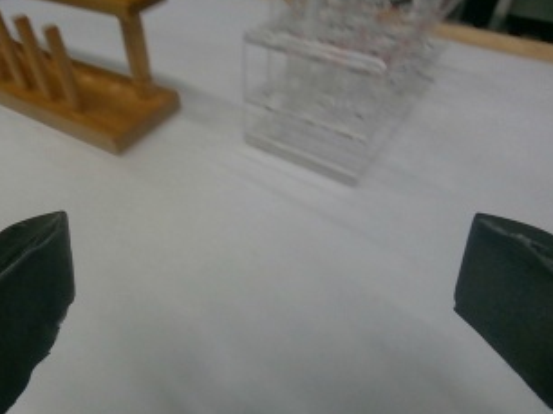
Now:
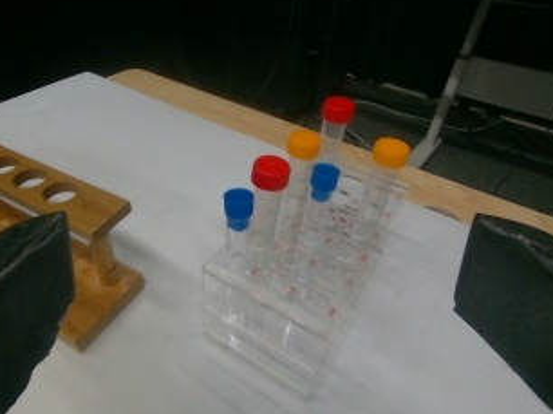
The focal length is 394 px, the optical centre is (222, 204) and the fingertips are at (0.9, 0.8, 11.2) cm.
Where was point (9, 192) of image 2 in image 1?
out of view
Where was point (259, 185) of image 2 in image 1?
out of view
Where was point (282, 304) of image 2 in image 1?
[338, 51]
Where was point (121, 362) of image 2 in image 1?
[160, 162]
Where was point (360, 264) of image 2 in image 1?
[418, 40]
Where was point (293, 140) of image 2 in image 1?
out of view
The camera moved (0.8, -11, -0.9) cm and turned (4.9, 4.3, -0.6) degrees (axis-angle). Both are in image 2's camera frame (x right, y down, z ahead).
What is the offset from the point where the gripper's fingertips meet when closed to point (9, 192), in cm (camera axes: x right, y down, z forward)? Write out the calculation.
Match in image 1: out of view, so can't triangulate
Depth by eye ~ 25.7 cm
Right of the camera = (x - centre x) * depth / focal length = (9 - 222) * 25.7 / 394 = -13.9 cm
Down from the camera = (y - centre y) * depth / focal length = (192 - 204) * 25.7 / 394 = -0.8 cm
From the fingertips = (right, down, depth) - fingertips = (-13.9, -0.8, 25.7) - (0.9, 0.8, 11.2) = (-14.8, -1.6, 14.5) cm
If I closed now, would that point be between the fingertips? no
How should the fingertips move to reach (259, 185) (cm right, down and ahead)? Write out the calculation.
Match in image 1: out of view, so can't triangulate
Depth by eye ~ 21.3 cm
Right of the camera = (x - centre x) * depth / focal length = (259 - 222) * 21.3 / 394 = 2.0 cm
Down from the camera = (y - centre y) * depth / focal length = (185 - 204) * 21.3 / 394 = -1.0 cm
From the fingertips = (right, down, depth) - fingertips = (2.0, -1.0, 21.3) - (0.9, 0.8, 11.2) = (1.1, -1.8, 10.1) cm
If I closed now, would that point be between the fingertips? no
